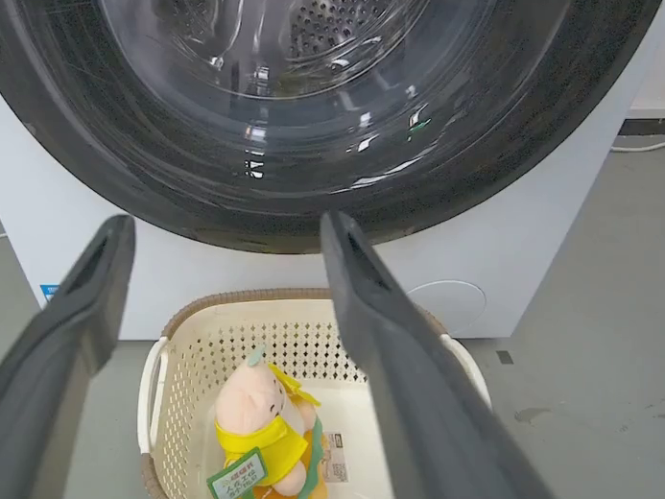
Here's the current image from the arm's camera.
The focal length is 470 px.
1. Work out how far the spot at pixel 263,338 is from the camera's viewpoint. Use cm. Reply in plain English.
From the lens, the spot at pixel 263,338 is about 56.5 centimetres away.
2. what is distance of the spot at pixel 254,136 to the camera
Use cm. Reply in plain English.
Along the camera's viewing axis, the spot at pixel 254,136 is 43.1 centimetres out.
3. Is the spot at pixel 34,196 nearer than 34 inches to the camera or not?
yes
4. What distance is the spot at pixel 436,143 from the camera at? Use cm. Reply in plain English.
Looking through the camera, the spot at pixel 436,143 is about 40.1 centimetres away.
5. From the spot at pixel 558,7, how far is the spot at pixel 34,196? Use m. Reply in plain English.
The actual distance between the spot at pixel 558,7 and the spot at pixel 34,196 is close to 0.477 metres.
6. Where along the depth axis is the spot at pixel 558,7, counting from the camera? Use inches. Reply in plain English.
From the viewpoint of this photo, the spot at pixel 558,7 is 13.2 inches away.
